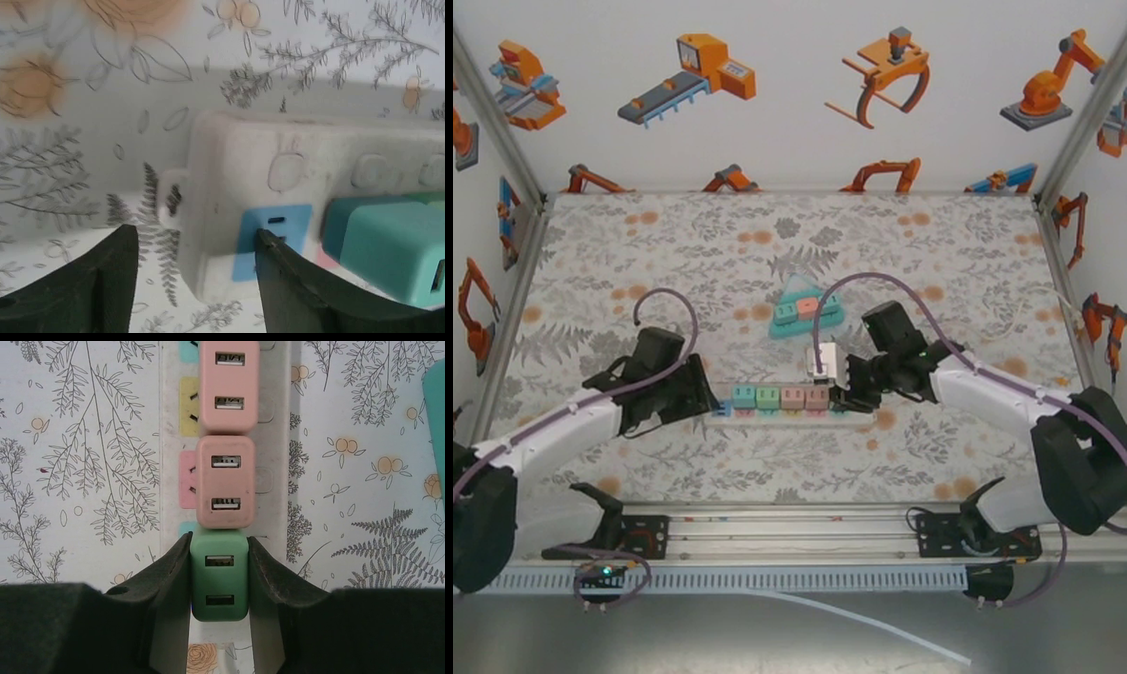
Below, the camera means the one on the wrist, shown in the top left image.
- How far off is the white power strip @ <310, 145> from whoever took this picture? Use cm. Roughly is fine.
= 14
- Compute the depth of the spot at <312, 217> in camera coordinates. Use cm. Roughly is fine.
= 15
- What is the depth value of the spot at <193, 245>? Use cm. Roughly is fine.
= 15
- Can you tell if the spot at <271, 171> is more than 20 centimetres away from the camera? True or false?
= False
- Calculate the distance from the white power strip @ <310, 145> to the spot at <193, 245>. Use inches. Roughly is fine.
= 2
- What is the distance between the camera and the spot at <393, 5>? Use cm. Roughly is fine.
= 18
